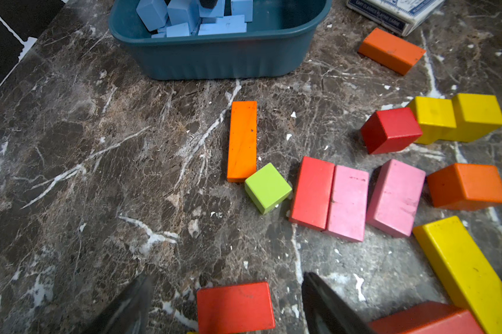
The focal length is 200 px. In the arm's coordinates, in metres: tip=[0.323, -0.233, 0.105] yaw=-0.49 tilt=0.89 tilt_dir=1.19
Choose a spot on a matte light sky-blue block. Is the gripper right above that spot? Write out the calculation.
Matte light sky-blue block: pixel (158, 15)
Going straight down, the gripper lands at: (237, 272)
Error right in the picture ≈ -0.095 m
Error up in the picture ≈ 0.302 m
Picture right, in the arm's axes = (cos(yaw), sin(yaw)) = (cos(-0.49), sin(-0.49)) = (0.882, -0.471)
Picture up, in the arm's axes = (-sin(yaw), cos(yaw)) = (0.471, 0.882)
Move = error right × picture right + error up × picture up = -0.095 × (0.882, -0.471) + 0.302 × (0.471, 0.882) = (0.058, 0.311) m
Target = tip + move = (0.323, -0.233) + (0.058, 0.311) = (0.381, 0.078) m
Distance to move = √(0.058² + 0.311²) = 0.316 m
Lined up (within 0.02 m)? 0.316 ≥ 0.02, so no
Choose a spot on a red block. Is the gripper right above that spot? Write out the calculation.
Red block: pixel (235, 309)
Going straight down, the gripper lands at: (237, 272)
Error right in the picture ≈ -0.002 m
Error up in the picture ≈ -0.025 m
Picture right, in the arm's axes = (cos(yaw), sin(yaw)) = (cos(-0.49), sin(-0.49)) = (0.882, -0.471)
Picture up, in the arm's axes = (-sin(yaw), cos(yaw)) = (0.471, 0.882)
Move = error right × picture right + error up × picture up = -0.002 × (0.882, -0.471) + (-0.025) × (0.471, 0.882) = (-0.014, -0.021) m
Target = tip + move = (0.323, -0.233) + (-0.014, -0.021) = (0.309, -0.254) m
Distance to move = √((-0.014)² + (-0.021)²) = 0.025 m
Lined up (within 0.02 m)? 0.025 ≥ 0.02, so no
